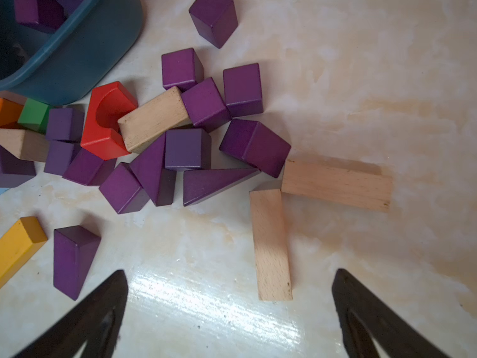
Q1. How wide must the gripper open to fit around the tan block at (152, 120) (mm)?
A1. Width-wise, the tan block at (152, 120) comes in at 30 mm.

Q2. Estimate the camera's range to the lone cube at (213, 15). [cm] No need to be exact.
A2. In camera coordinates, the lone cube at (213, 15) has a depth of 18 cm.

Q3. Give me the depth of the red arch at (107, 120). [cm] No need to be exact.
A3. The distance between the lens and the red arch at (107, 120) is 19 cm.

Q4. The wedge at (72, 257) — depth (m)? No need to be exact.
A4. From where the picture was taken, the wedge at (72, 257) is about 0.19 m away.

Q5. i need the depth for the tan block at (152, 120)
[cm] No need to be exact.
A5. The distance between the lens and the tan block at (152, 120) is 18 cm.

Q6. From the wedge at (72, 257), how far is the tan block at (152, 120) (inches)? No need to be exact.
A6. As the crow flies, the wedge at (72, 257) to the tan block at (152, 120) is 5 in.

